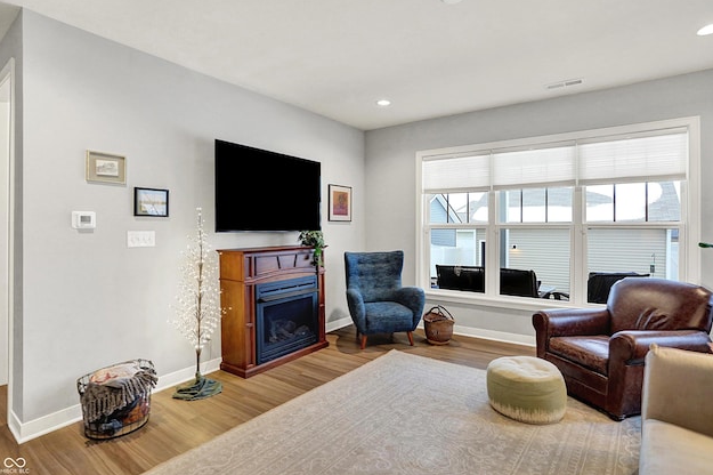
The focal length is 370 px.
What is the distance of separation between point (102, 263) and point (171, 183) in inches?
33.2

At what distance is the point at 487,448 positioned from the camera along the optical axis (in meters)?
2.22

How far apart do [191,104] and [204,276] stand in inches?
60.8

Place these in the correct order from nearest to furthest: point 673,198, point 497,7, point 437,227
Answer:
point 497,7 → point 673,198 → point 437,227

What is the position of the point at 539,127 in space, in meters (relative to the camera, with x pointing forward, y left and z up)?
(4.15, -2.03, 1.22)

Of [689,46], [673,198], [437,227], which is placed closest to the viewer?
[689,46]

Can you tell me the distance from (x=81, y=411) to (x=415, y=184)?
13.4 feet

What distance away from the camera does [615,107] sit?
12.3 ft

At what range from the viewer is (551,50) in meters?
2.97

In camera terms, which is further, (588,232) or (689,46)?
(588,232)

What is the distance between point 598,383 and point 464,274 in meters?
2.20

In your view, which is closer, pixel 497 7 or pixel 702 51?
pixel 497 7

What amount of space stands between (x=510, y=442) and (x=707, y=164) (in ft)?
10.2

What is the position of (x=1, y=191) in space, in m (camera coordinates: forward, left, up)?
(3.17, 2.99, 0.39)

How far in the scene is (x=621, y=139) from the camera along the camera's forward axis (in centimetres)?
376

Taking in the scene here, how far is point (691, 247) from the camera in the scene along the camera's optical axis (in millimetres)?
3406

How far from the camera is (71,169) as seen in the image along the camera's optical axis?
2.59 metres

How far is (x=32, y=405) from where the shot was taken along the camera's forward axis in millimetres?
2429

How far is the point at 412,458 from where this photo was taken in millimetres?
2145

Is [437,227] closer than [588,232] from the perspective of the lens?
No

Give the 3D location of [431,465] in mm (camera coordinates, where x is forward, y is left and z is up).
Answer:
(2078, -417, -1261)

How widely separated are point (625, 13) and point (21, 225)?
4161 millimetres

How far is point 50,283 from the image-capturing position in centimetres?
250
